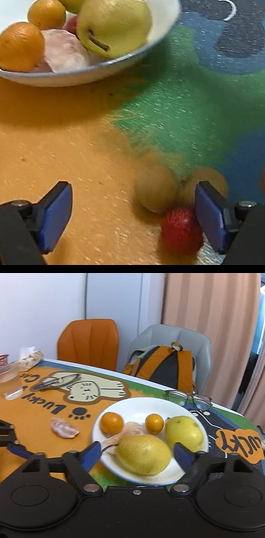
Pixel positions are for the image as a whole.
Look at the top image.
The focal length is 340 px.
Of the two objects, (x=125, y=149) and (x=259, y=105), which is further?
(x=259, y=105)

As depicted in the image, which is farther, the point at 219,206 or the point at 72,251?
the point at 72,251

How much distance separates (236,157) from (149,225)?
0.07m

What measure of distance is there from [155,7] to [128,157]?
0.557 ft

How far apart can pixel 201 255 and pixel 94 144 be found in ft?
0.34

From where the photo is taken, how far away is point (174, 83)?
0.876ft

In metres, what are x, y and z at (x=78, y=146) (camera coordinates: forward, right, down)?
(0.226, -0.036, 0.009)

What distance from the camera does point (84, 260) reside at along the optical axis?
0.17m

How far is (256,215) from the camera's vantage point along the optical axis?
98mm

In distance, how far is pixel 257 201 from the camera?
18.6 centimetres

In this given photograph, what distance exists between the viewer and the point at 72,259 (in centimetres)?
17.0

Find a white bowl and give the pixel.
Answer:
(4, 21)

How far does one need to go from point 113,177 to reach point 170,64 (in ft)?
0.41

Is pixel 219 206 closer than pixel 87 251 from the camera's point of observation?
Yes

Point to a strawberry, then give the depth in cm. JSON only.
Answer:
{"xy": [181, 232], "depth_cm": 15.6}

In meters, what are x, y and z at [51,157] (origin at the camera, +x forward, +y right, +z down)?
(0.221, -0.055, 0.017)

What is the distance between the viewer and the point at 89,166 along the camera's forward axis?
0.701ft

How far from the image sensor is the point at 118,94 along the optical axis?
261mm

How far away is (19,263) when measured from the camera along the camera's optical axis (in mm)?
71
